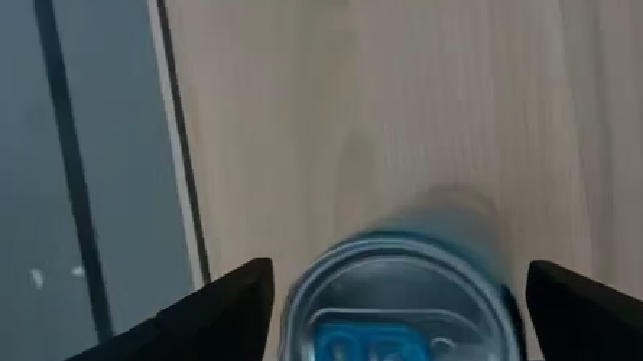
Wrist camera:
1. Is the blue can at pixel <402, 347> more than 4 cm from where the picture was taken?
Yep.
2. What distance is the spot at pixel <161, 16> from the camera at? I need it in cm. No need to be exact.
Somewhere near 27 cm.
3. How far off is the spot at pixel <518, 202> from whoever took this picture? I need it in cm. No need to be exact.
Depth: 20 cm.
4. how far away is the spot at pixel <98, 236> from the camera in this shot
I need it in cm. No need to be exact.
It's roughly 135 cm from the lens.
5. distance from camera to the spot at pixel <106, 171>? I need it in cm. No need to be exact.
The depth is 132 cm.
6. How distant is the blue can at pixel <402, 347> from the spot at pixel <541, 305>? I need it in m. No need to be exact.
Straight line: 0.03 m.
